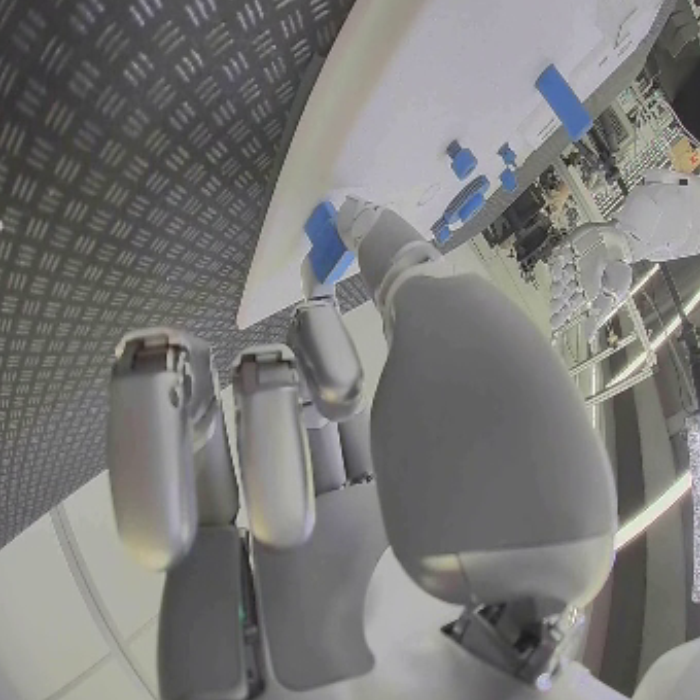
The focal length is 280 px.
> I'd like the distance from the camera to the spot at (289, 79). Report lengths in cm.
6.9
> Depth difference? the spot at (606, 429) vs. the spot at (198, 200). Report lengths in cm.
187.9
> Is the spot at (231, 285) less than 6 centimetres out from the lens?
no
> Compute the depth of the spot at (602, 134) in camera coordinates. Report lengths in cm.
49.4
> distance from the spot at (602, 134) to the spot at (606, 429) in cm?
259.2
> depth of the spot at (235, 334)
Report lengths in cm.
21.4
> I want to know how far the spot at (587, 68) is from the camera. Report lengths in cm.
13.2
